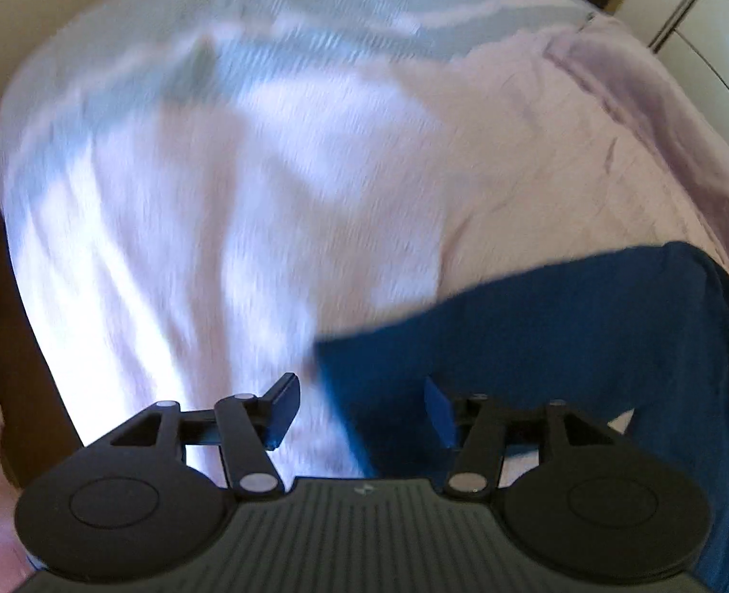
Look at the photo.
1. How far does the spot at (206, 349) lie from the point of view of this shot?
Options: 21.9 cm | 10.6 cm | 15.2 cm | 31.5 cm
15.2 cm
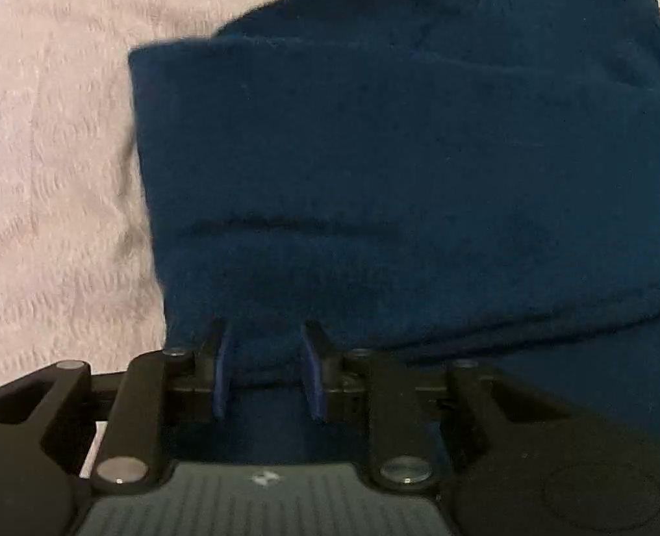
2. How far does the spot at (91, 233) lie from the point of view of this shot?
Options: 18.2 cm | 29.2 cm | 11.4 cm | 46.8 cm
18.2 cm
